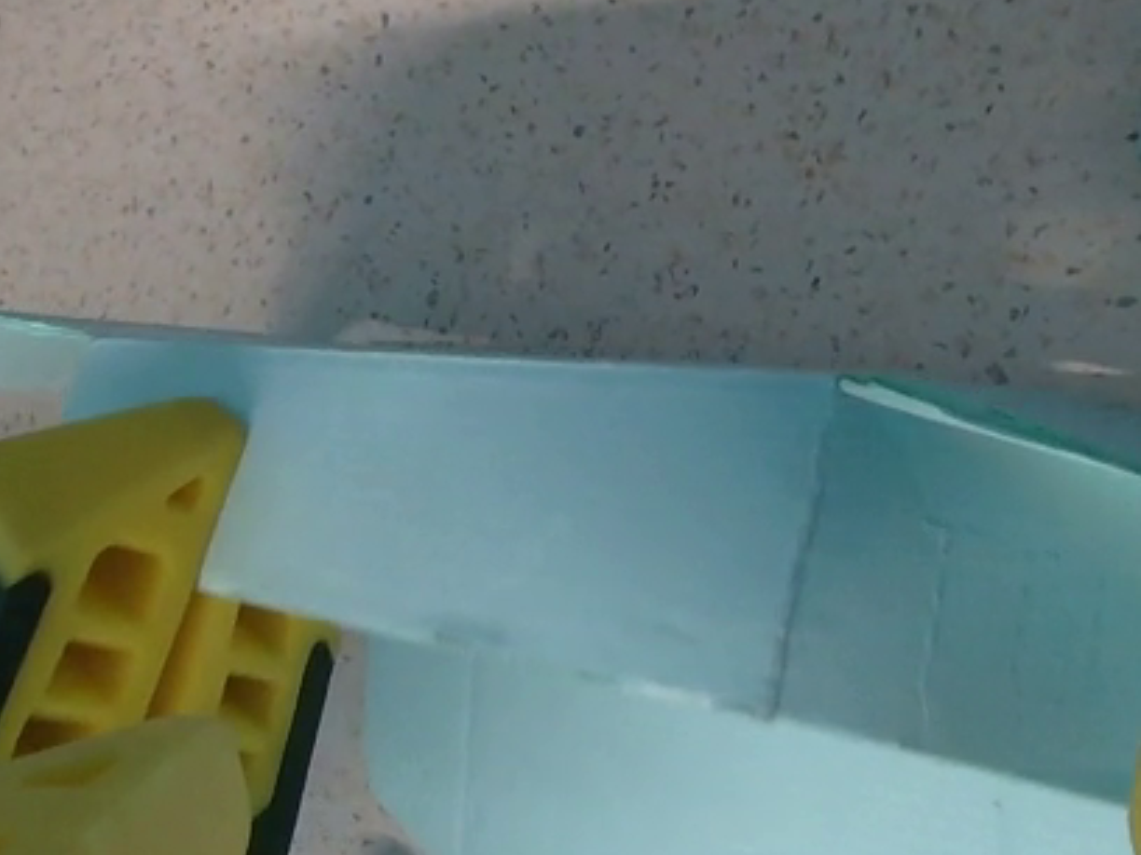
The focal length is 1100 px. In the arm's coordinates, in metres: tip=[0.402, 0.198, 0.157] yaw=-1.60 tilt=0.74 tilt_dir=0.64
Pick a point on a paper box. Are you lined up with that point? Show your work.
Paper box: at (767, 671)
Where the gripper would land if lowered vertically: (789, 720)
Gap right in the image ≈ -0.002 m
Gap up in the image ≈ 0.005 m
Image right, in the arm's axes = (cos(yaw), sin(yaw)) = (cos(-1.60), sin(-1.60)) = (-0.029, -1.000)
Image up, in the arm's axes = (-sin(yaw), cos(yaw)) = (1.000, -0.029)
Move = gap right * image right + gap up * image up = -0.002 * (-0.029, -1.000) + 0.005 * (1.000, -0.029) = (0.005, 0.002) m
Target = tip + move = (0.402, 0.198) + (0.005, 0.002) = (0.407, 0.200) m
Distance to move = sqrt(0.005^2 + 0.002^2) = 0.005 m
Lined up (within 0.02 m)? 0.005 < 0.02, so yes
